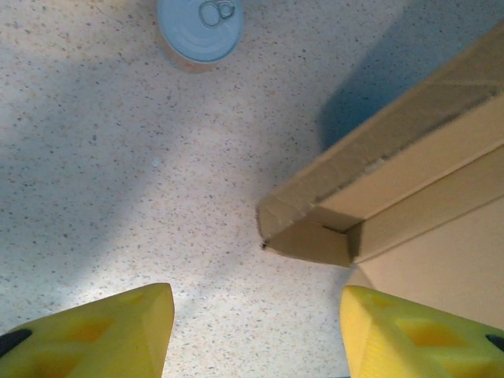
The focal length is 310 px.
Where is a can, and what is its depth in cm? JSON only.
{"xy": [201, 31], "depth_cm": 26.8}
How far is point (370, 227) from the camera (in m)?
0.41
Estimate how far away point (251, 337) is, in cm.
41.2
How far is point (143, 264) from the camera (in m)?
0.35
